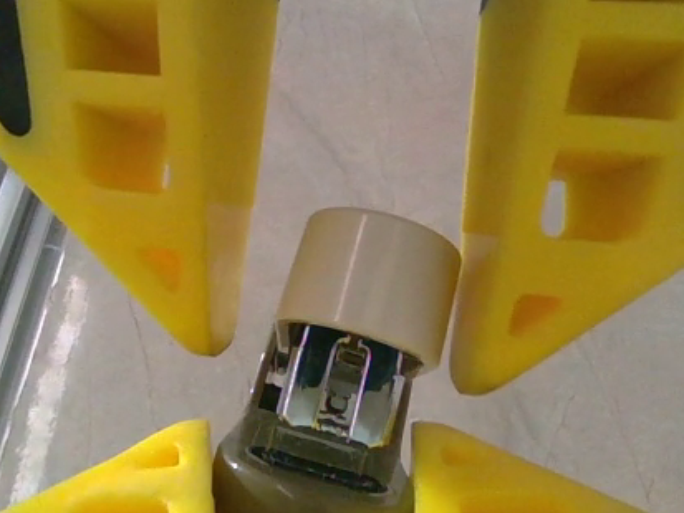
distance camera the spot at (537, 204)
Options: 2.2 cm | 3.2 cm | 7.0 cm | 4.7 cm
7.0 cm
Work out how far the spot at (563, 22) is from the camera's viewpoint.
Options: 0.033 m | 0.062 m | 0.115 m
0.062 m
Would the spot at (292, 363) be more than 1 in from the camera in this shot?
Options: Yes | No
Yes
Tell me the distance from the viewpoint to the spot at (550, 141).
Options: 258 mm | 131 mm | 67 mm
67 mm
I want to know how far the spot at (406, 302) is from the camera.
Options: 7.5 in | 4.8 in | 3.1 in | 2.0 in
3.1 in
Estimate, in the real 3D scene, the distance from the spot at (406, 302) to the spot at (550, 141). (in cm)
2.5 cm.
